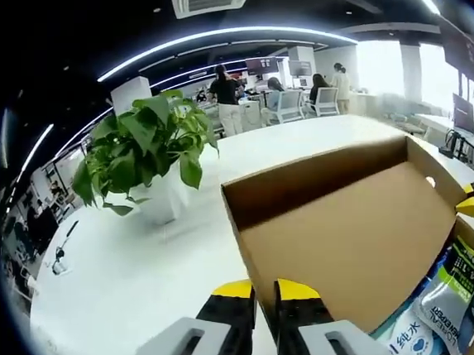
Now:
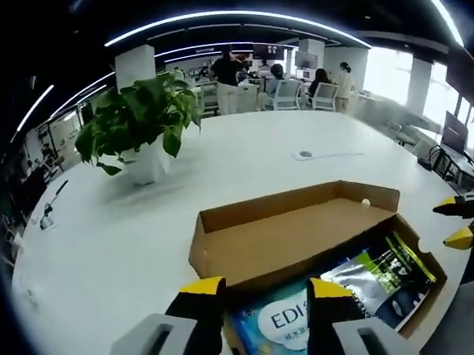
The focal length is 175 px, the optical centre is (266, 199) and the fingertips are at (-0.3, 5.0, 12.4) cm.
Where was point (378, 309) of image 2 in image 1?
[462, 319]
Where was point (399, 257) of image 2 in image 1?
[466, 262]
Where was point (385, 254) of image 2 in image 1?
[456, 262]
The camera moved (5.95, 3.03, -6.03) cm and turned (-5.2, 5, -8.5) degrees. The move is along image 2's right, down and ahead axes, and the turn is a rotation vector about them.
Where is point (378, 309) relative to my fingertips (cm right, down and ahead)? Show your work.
In image 1: (462, 319)
Lens distortion: too large to triangulate
Estimated depth ≈ 14.4 cm
Right of the camera ≈ 13.1 cm
Down from the camera ≈ 12.9 cm
From the fingertips = (right, down, depth) − fingertips = (13.1, 12.9, 14.4) − (-0.3, 5.0, 12.4) = (13.4, 7.9, 2.0) cm
If I closed now, would that point be between the fingertips? no
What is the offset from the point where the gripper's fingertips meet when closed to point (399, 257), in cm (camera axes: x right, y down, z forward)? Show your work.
In image 1: (466, 262)
Lens distortion: too large to triangulate
Estimated depth ≈ 19.6 cm
Right of the camera ≈ 19.9 cm
Down from the camera ≈ 8.8 cm
From the fingertips = (right, down, depth) − fingertips = (19.9, 8.8, 19.6) − (-0.3, 5.0, 12.4) = (20.2, 3.8, 7.2) cm
If I closed now, would that point be between the fingertips? no
